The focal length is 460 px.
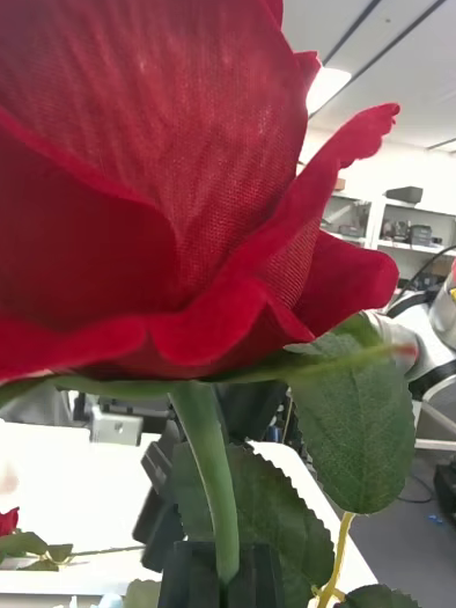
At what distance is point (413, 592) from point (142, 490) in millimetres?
1491

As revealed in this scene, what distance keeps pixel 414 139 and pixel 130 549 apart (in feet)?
18.149

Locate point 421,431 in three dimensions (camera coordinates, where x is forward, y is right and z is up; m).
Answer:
(2.947, 1.279, -0.843)

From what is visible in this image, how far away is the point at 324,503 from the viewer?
845mm

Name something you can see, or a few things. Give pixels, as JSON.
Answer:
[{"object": "stem", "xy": [214, 490]}]

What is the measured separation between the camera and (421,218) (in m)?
4.480

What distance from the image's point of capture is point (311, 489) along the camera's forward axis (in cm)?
89.3

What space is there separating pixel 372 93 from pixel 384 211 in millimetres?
1077

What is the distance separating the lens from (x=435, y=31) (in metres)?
3.056

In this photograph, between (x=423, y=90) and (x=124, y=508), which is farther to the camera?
(x=423, y=90)

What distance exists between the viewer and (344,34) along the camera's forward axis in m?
3.319

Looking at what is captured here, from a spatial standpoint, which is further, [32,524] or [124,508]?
[124,508]

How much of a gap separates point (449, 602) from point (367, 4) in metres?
3.284

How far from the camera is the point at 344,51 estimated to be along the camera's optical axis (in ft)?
11.726

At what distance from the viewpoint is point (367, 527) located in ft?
6.791

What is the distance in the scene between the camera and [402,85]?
3904 millimetres

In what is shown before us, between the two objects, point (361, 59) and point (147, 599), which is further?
point (361, 59)

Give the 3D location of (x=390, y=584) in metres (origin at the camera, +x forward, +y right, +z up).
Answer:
(1.726, 0.644, -1.111)
